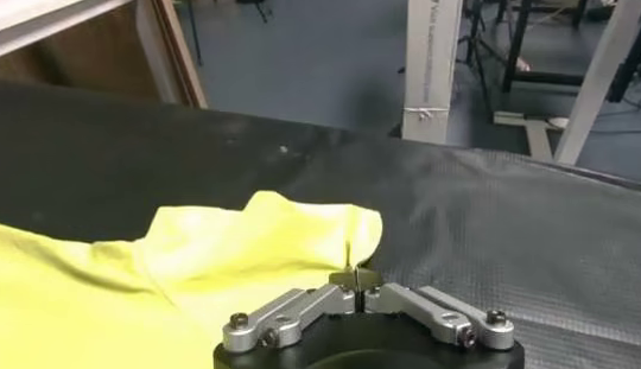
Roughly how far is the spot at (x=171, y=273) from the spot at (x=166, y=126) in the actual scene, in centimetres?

21.8 centimetres

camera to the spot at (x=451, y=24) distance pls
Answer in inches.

32.8 inches

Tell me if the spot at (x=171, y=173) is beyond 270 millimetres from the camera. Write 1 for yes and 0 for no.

1

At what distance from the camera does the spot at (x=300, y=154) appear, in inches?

13.8 inches

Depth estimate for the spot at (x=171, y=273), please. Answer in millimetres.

248 millimetres

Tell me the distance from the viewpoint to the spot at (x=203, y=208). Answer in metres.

0.289 metres

